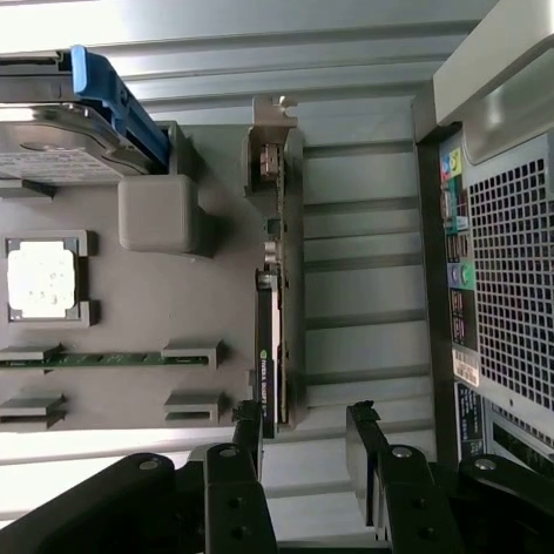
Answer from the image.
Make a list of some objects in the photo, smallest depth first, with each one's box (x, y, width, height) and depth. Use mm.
gray plastic block: [117, 175, 95, 81], 177 mm
gray plastic block: [156, 121, 41, 59], 289 mm
gray plastic block: [161, 340, 61, 30], 295 mm
gray plastic block: [164, 393, 58, 34], 297 mm
CPU processor: [5, 231, 90, 96], 299 mm
gray plastic block: [2, 230, 94, 27], 304 mm
gray plastic block: [8, 302, 92, 28], 305 mm

